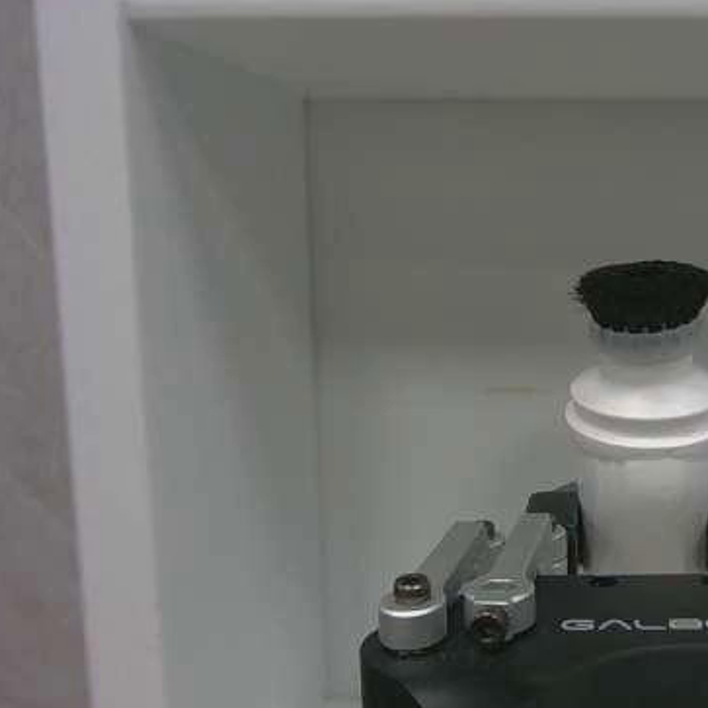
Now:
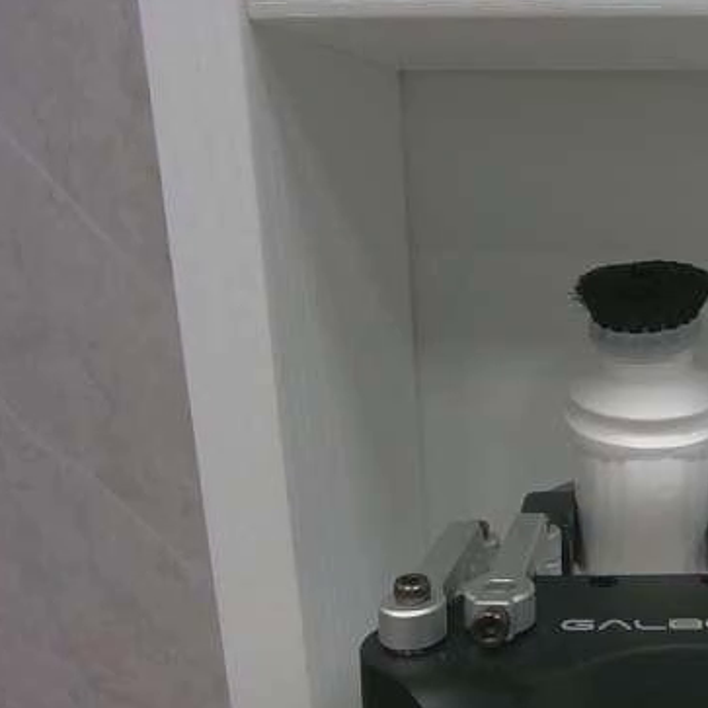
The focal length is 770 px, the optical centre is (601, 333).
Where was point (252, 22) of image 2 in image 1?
[132, 23]
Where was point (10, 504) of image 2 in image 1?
out of view
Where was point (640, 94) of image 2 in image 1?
[519, 120]
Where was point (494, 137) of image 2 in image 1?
[389, 158]
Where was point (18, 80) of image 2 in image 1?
out of view
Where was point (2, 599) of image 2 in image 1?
out of view
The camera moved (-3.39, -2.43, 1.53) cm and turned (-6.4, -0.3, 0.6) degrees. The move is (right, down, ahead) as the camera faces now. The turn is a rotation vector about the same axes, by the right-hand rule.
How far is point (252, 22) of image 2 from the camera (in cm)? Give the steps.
In image 1: (132, 23)
Lens distortion: too large to triangulate
Estimated depth ≈ 12.7 cm
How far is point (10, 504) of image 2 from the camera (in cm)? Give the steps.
In image 1: out of view, so can't triangulate
Estimated depth ≈ 26.2 cm
